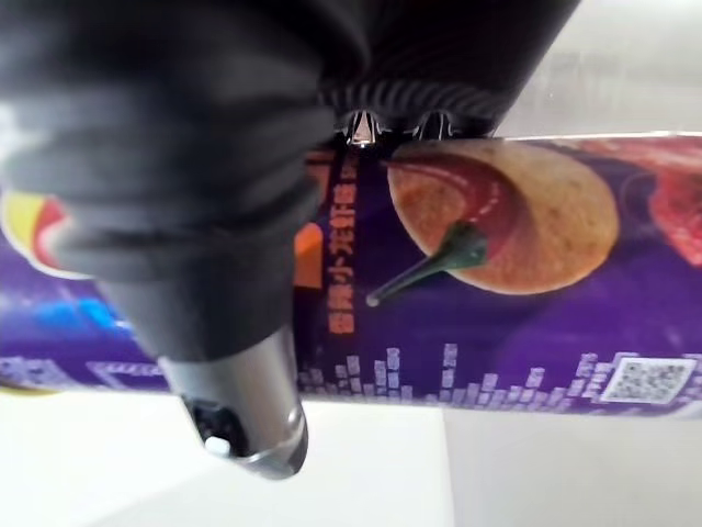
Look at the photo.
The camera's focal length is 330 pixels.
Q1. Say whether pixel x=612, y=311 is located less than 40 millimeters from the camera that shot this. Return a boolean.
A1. false

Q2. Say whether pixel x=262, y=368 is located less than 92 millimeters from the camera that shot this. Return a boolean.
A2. true

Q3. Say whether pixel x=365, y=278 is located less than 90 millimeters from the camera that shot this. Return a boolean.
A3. true

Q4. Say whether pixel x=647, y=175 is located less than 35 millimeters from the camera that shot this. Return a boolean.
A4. false

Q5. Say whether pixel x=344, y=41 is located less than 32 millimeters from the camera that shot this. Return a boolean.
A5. false

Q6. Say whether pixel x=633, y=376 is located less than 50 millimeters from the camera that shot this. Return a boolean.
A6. false

